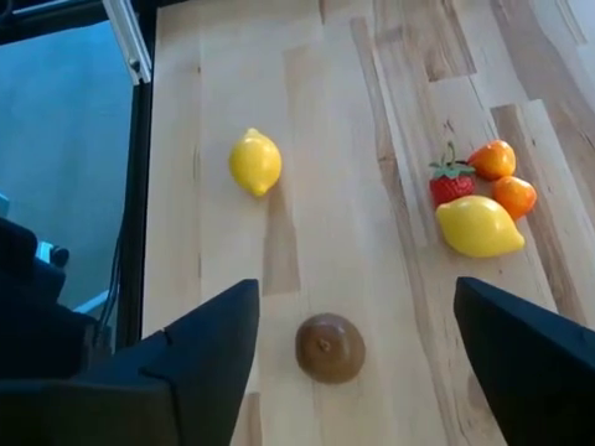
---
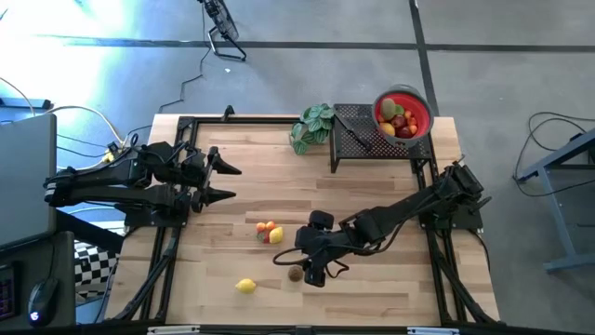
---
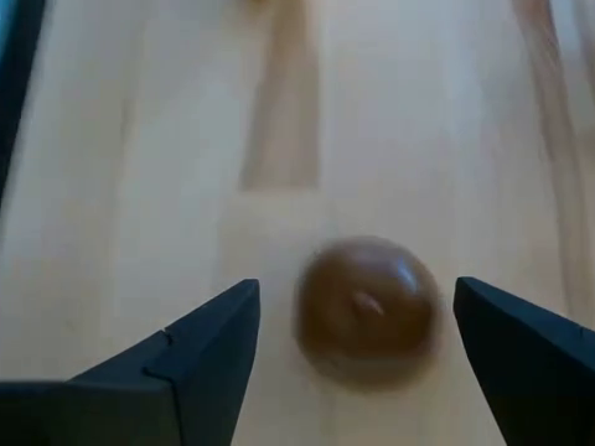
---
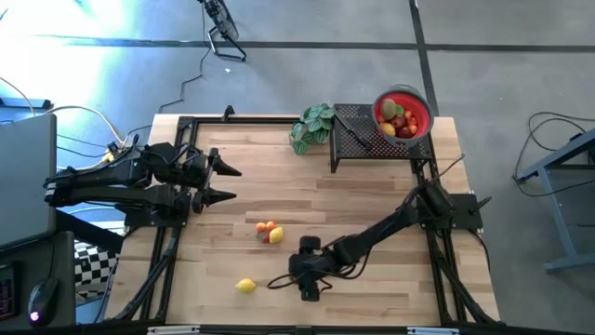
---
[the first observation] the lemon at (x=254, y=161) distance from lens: 32.4 centimeters
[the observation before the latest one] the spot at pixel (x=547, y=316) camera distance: 7.6 centimeters
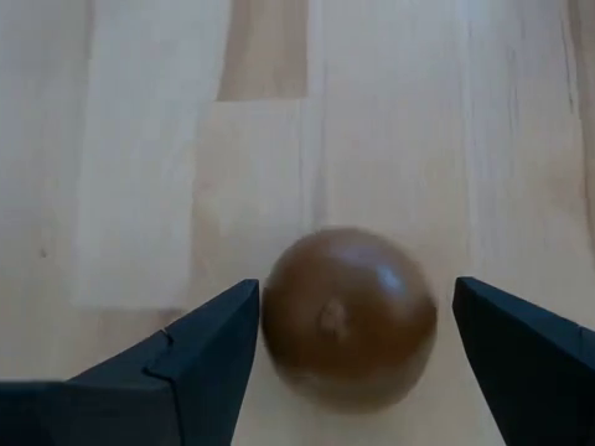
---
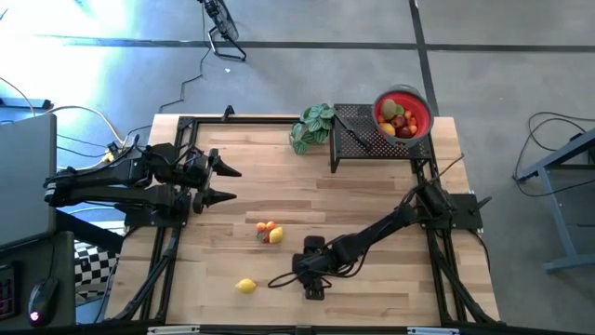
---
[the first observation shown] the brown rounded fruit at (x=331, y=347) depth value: 26.3 centimeters
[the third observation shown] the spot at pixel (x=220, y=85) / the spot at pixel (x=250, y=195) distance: 5.4 centimeters
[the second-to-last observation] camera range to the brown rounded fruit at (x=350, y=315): 8.5 centimeters
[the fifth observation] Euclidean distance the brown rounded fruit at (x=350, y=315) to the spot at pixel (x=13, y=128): 14.5 centimeters
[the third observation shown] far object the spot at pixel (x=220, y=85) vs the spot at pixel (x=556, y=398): The spot at pixel (x=220, y=85)
